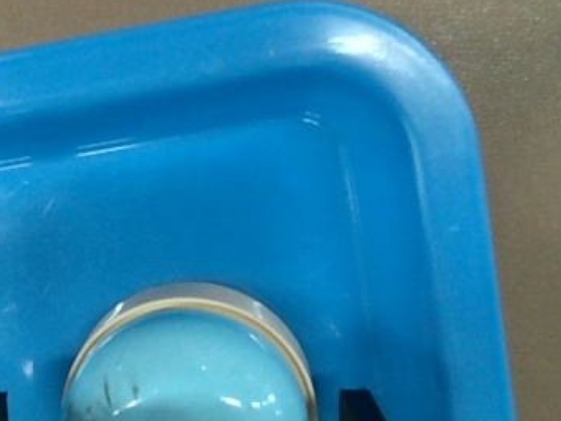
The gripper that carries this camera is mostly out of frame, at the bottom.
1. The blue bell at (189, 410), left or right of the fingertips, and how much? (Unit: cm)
0.6 cm right
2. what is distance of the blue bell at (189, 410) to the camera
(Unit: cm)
13.0 cm
